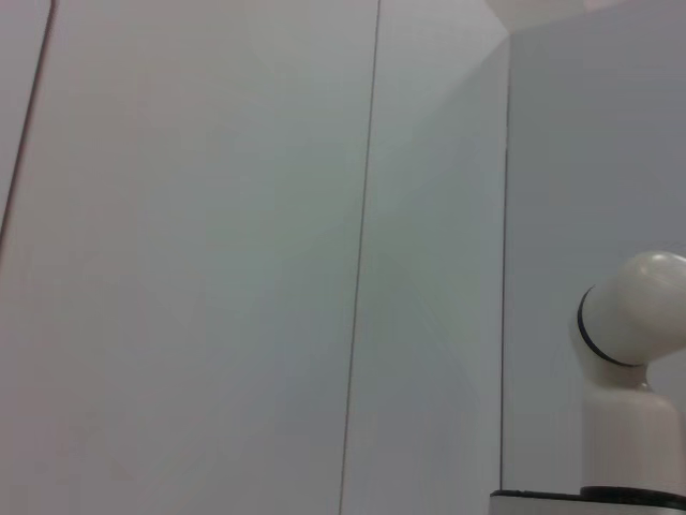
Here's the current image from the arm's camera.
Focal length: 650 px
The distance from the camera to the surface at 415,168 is 86.4 centimetres.
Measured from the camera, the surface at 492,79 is 109.0 centimetres away.
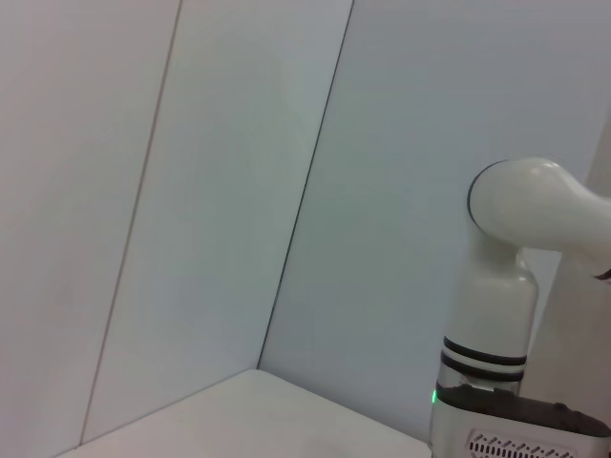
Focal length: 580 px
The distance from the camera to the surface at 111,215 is 54.3 centimetres.
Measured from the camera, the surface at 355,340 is 91.4 centimetres away.
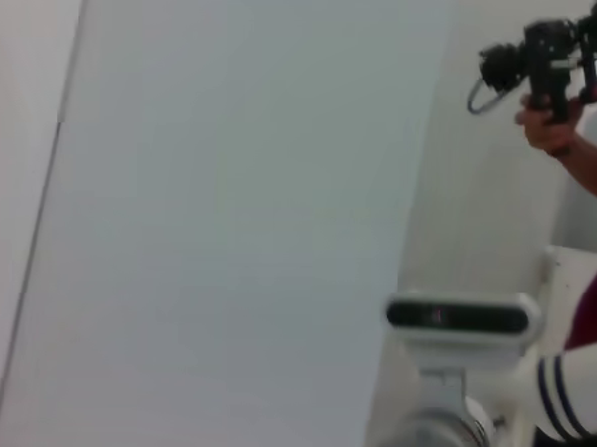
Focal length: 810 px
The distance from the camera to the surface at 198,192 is 87.4 centimetres.
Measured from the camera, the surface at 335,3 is 86.7 centimetres away.
